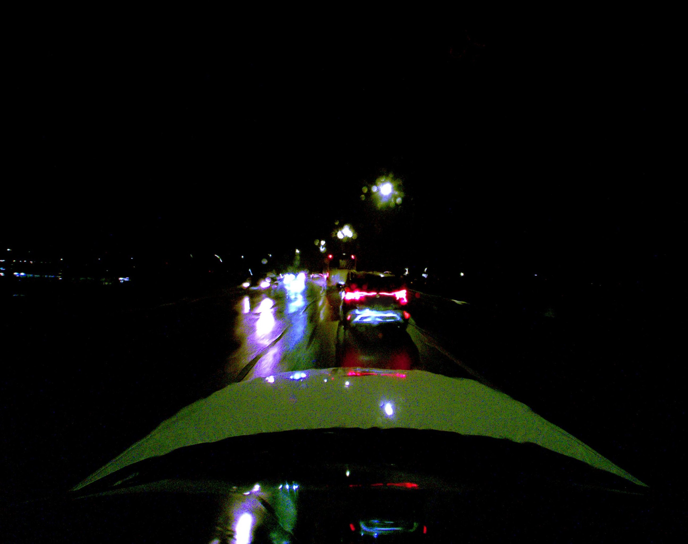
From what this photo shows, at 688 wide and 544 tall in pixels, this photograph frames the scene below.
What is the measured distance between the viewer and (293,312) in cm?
984

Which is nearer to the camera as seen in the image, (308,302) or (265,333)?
(265,333)

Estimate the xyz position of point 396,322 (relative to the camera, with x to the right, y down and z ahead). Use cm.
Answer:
(109, 117, 586)

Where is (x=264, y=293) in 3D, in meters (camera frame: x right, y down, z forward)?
(-5.97, 1.61, 18.30)

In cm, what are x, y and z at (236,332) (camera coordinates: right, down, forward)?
(-286, 155, 656)

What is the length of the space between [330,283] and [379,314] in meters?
15.4

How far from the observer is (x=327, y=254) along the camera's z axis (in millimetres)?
21097

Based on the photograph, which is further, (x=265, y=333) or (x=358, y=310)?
(x=265, y=333)

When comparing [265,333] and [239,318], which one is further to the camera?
[239,318]

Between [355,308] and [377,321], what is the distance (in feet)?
1.91

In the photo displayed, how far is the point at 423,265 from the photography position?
960 inches

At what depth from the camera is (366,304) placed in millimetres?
5845

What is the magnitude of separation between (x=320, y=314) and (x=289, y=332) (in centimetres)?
263

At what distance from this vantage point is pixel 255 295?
59.5ft

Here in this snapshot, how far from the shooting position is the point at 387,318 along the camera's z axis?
5765 mm

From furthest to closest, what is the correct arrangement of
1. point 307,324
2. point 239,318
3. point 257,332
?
1. point 239,318
2. point 307,324
3. point 257,332

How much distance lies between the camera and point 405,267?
19.4 ft

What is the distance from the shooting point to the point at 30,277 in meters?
9.67

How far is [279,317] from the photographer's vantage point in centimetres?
864

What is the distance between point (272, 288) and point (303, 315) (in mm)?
10786

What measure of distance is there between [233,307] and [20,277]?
7346 millimetres

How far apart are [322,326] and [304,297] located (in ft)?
26.9

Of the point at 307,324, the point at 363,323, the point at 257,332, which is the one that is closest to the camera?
the point at 363,323
